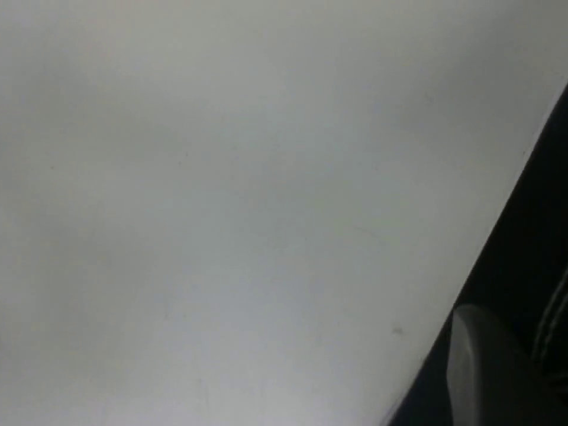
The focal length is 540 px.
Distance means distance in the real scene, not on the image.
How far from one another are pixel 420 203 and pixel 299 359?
0.252ft

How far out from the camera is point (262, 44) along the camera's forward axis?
8.74 inches

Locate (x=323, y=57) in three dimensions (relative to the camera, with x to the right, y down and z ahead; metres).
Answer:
(0.016, -0.061, 0.212)

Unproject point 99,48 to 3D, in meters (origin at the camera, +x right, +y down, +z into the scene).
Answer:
(-0.086, -0.077, 0.252)

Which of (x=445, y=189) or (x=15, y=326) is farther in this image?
(x=15, y=326)

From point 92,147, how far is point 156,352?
9.9cm

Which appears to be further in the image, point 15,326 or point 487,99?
point 15,326

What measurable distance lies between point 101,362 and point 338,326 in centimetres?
11.2

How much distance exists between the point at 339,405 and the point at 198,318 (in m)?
0.07

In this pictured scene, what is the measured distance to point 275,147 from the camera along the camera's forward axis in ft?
0.71

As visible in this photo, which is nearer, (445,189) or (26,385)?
(445,189)

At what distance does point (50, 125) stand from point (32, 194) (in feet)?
0.11

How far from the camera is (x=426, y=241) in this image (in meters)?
0.20

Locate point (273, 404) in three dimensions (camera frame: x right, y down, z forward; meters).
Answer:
(-0.004, 0.077, 0.214)

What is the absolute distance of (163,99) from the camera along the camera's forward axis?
0.782 ft

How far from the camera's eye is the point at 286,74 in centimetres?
21.7

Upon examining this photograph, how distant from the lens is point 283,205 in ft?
0.71

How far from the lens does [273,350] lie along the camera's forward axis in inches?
8.45

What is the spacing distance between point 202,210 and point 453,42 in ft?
0.39

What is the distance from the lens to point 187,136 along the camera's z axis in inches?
9.18

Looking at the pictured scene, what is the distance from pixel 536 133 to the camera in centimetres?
18.0
